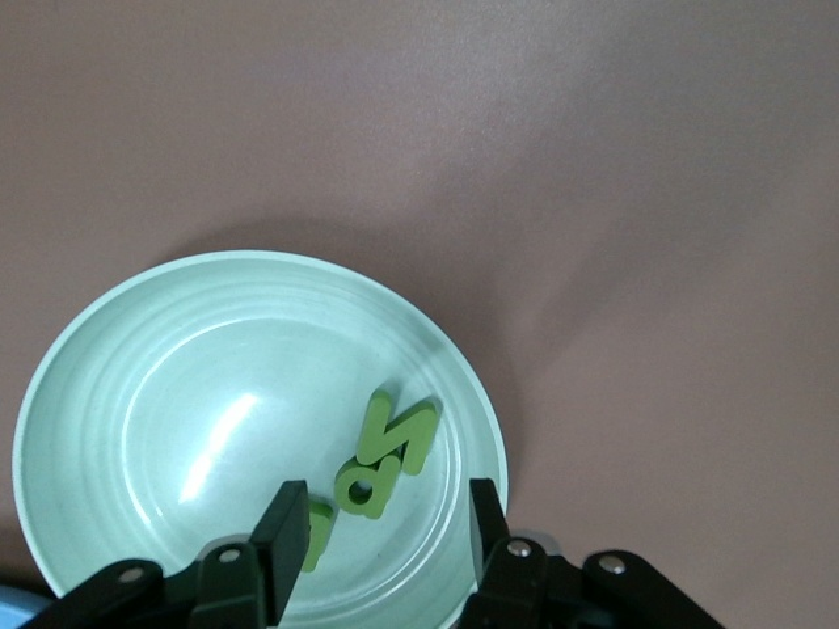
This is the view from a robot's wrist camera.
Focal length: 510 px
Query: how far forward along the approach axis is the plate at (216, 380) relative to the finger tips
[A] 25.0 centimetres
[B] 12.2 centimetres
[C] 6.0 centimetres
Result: [C]
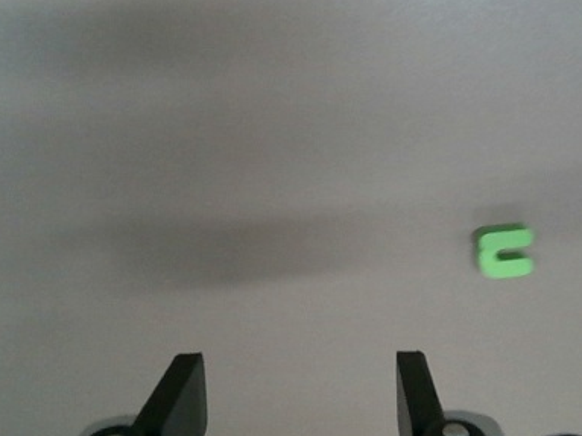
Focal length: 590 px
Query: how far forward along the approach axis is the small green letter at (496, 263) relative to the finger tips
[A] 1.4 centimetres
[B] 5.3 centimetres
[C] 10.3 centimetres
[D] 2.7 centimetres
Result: [C]
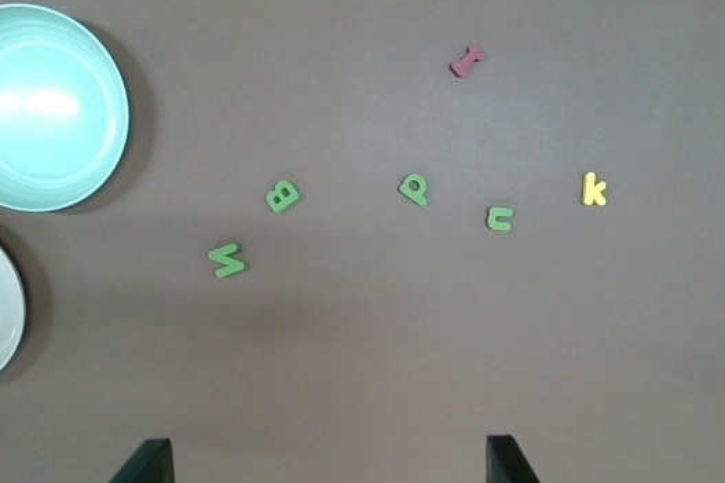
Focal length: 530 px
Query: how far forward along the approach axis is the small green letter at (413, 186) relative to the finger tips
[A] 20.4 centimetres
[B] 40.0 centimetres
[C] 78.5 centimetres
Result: [B]
